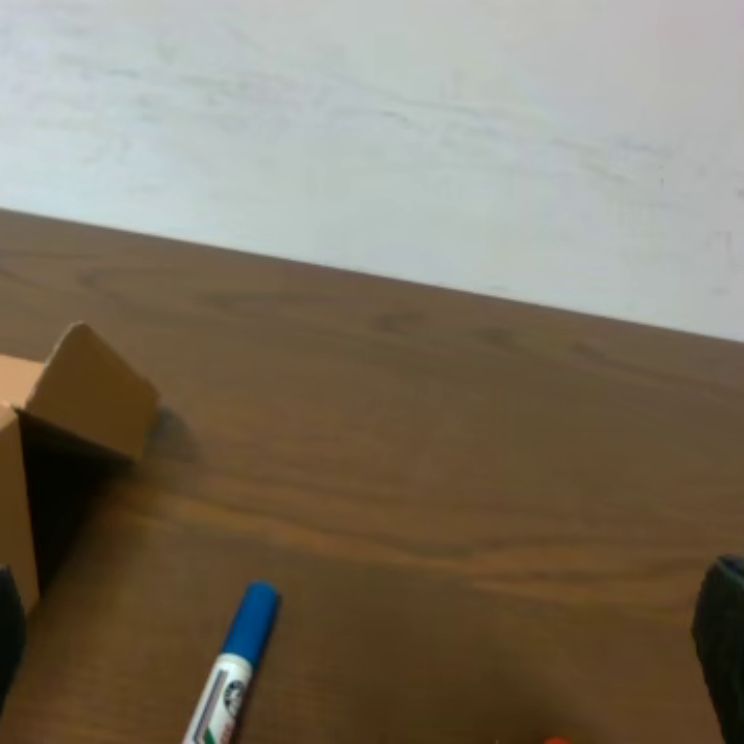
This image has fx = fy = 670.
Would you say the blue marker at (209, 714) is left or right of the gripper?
Left.
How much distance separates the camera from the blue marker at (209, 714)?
0.238 meters.
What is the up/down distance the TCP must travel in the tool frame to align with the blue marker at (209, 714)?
Down 0.140 meters.
